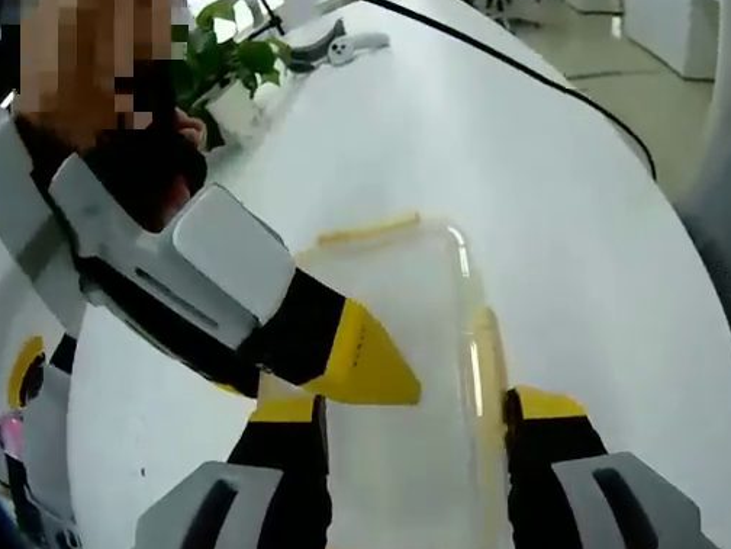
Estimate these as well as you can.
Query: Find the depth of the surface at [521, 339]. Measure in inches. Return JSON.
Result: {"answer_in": 6.8}
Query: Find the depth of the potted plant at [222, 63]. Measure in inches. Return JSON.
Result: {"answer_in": 15.5}
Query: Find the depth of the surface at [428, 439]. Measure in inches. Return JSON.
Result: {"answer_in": 6.6}
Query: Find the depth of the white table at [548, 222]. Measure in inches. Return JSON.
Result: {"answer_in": 7.8}
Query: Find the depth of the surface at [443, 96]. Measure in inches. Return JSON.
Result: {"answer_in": 13.0}
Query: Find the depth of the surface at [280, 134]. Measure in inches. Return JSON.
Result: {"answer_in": 18.0}
